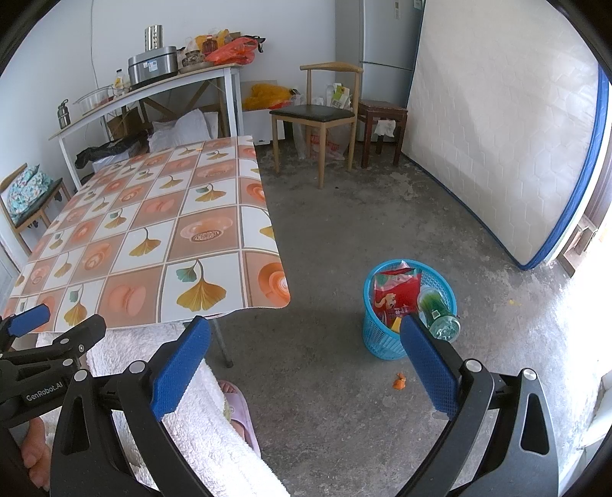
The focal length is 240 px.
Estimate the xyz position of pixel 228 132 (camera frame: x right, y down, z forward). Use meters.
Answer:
(-0.593, -0.947, 1.618)

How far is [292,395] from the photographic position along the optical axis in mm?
562

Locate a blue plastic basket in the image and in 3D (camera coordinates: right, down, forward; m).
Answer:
[383, 344], at (0.205, 0.237, 0.551)

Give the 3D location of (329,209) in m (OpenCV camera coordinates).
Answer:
(0.131, -0.215, 1.165)

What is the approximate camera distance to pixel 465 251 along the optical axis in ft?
3.096

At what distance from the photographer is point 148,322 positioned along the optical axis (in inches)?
7.69

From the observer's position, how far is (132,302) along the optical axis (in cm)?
20.8

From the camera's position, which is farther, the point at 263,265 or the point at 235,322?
the point at 235,322

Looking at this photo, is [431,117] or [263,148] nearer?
[431,117]

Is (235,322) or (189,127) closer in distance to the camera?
(235,322)

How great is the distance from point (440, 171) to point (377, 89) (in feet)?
2.917

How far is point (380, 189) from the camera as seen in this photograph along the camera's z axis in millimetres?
1324

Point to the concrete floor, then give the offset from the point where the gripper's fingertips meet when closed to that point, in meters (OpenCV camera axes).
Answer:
(344, 237), offset (0.179, -0.102, 0.885)

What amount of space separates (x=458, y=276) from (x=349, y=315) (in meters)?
0.526

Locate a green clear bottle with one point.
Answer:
(438, 314)

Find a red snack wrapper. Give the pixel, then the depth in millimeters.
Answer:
(396,296), 589 millimeters

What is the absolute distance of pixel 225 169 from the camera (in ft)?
1.452

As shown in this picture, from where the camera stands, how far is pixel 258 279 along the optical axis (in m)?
0.241

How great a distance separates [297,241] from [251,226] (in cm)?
69.2

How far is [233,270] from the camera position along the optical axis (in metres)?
0.246

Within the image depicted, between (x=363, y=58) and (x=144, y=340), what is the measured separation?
6.838ft
